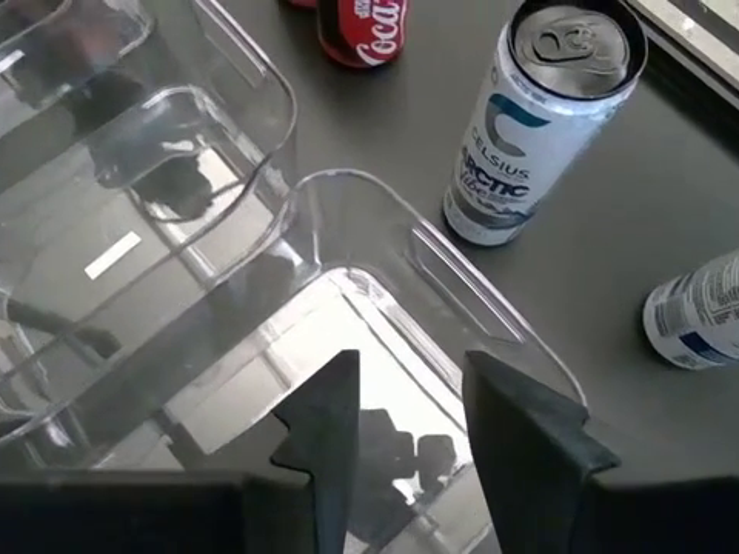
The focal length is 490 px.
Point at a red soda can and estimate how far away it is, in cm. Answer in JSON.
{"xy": [359, 23], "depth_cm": 32.0}
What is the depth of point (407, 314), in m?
0.310
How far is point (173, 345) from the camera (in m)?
0.303
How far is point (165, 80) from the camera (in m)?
0.362
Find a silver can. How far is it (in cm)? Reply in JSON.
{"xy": [568, 62], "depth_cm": 18.7}
